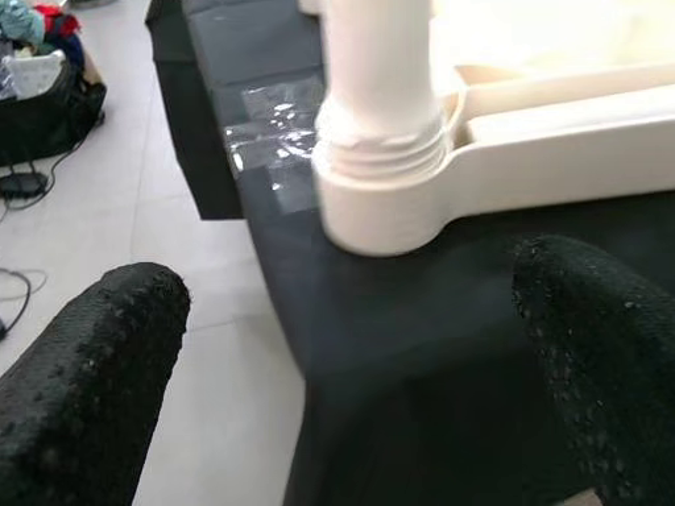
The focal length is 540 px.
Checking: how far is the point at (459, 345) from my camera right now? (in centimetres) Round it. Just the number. 18
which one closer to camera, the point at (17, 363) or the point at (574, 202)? point at (17, 363)
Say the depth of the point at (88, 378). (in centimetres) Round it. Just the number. 6
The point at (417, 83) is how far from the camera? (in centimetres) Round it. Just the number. 18
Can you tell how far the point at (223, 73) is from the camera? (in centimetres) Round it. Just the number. 38
